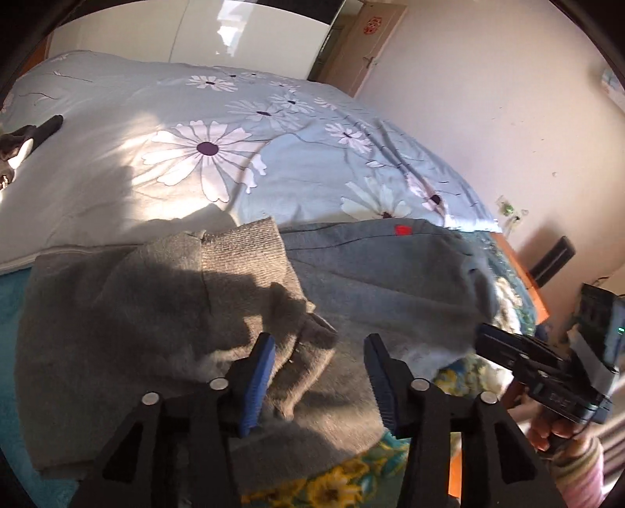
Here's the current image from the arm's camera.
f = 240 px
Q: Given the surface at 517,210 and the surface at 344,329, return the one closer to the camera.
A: The nearer to the camera, of the surface at 517,210 and the surface at 344,329, is the surface at 344,329.
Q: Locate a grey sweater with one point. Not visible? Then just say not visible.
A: 370,273
